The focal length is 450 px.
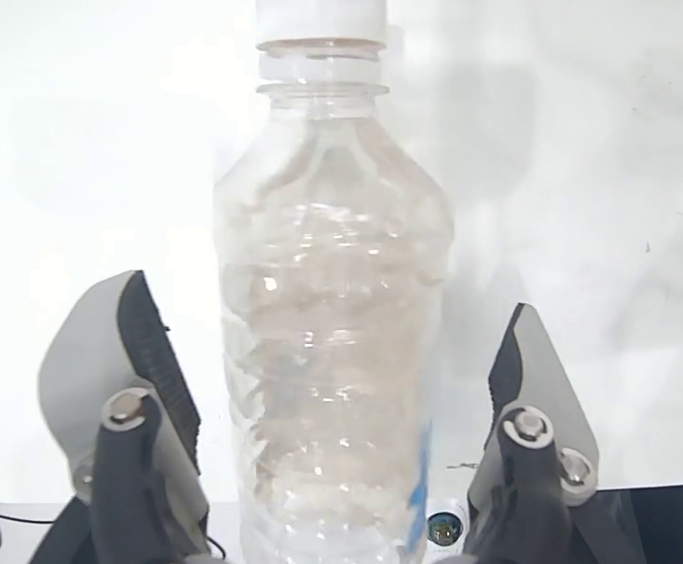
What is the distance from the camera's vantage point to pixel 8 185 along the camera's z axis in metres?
0.156

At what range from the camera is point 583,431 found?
0.298ft

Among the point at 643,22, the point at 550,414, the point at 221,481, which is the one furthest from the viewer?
the point at 221,481

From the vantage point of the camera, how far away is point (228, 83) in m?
0.142

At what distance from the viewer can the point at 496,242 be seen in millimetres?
158

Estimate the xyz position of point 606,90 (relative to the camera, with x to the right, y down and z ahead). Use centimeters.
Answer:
(8.2, -5.9, 13.9)

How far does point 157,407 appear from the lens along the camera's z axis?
8.5 cm

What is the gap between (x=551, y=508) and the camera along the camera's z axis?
0.242 ft

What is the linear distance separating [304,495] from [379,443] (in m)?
0.024

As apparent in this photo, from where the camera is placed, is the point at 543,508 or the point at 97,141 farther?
the point at 97,141

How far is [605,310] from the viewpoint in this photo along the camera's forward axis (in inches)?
6.52

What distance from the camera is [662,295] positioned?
0.535ft

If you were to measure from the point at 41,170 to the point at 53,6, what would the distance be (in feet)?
0.171

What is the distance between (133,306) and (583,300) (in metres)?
0.152

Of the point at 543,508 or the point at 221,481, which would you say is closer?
the point at 543,508

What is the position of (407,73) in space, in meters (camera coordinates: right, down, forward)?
(0.020, -0.064, 0.139)

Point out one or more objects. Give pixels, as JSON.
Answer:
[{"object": "clear water bottle", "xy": [336, 226]}]

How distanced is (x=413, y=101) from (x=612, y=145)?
0.219 ft
